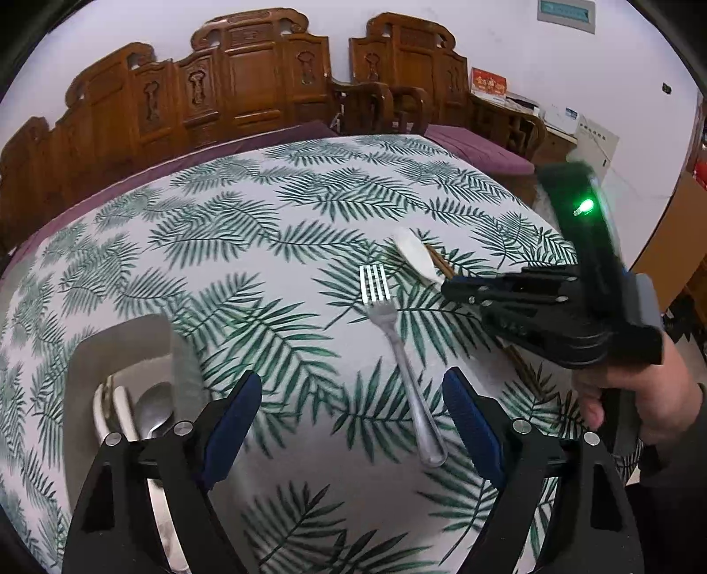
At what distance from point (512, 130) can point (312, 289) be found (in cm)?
136.6

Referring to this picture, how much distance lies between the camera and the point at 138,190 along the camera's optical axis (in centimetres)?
43.2

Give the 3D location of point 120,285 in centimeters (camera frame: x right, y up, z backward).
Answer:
(-29.6, 1.9, -25.2)

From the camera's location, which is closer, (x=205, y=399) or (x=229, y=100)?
(x=205, y=399)

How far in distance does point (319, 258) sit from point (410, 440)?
198mm

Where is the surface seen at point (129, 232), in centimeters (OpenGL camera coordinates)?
(-36.9, 11.1, -32.5)

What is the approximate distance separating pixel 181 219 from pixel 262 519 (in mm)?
397

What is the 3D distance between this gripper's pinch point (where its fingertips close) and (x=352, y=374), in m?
0.07

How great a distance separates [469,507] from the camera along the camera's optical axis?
0.13m

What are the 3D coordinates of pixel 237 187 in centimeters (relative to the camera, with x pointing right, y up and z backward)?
(-19.2, 18.7, -39.6)

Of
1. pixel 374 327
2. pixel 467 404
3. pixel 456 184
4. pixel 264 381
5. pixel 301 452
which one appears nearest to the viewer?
pixel 467 404

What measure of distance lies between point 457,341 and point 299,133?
41.89 inches

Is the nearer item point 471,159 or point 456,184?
point 456,184

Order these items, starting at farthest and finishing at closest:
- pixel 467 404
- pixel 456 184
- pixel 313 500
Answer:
pixel 456 184 > pixel 313 500 > pixel 467 404

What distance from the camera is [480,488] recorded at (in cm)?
14.3

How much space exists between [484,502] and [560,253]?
1.201ft

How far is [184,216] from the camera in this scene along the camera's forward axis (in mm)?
346

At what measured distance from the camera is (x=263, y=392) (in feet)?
0.62

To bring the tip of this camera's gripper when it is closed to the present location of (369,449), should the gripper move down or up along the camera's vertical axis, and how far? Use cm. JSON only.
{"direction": "down", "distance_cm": 6.7}

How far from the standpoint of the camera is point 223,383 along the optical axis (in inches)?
7.47

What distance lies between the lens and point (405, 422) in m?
0.18

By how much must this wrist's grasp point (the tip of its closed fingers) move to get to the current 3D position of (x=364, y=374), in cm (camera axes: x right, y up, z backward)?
(0.9, -2.2, -7.2)

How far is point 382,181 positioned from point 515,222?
0.748 feet

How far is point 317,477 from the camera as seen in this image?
5.94 inches

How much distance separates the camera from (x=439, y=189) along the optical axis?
40.7cm

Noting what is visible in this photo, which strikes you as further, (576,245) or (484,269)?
(484,269)

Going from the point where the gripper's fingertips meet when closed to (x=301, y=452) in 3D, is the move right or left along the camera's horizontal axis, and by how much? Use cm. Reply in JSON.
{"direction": "left", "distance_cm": 3.5}
